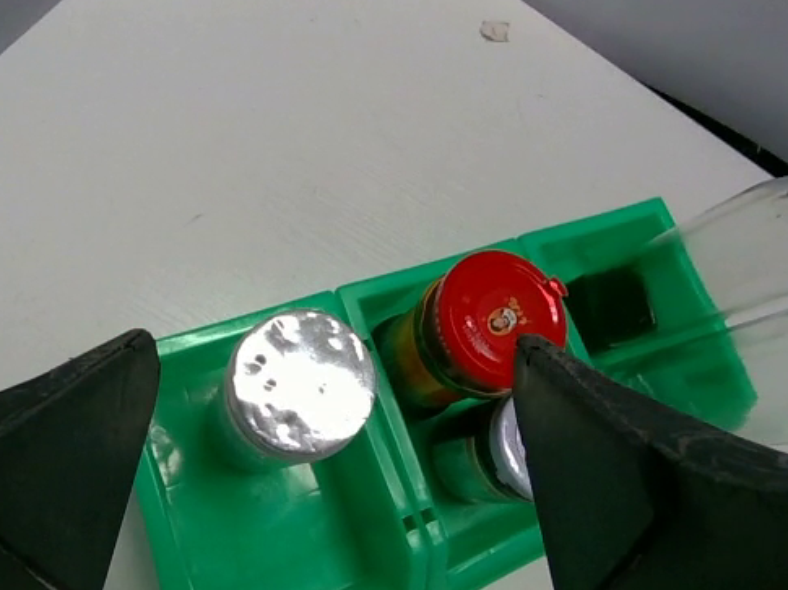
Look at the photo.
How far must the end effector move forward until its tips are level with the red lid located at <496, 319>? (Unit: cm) 8.7cm
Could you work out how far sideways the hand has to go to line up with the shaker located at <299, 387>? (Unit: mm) Left: 16mm
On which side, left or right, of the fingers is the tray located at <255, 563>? Left
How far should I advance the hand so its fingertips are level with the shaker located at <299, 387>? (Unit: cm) 3.8cm
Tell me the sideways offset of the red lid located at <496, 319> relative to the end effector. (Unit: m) Right: 0.069m
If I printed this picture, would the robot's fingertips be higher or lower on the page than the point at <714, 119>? Lower
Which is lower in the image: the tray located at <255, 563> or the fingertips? The tray located at <255, 563>
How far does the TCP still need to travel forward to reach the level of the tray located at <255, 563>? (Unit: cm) 1.7cm
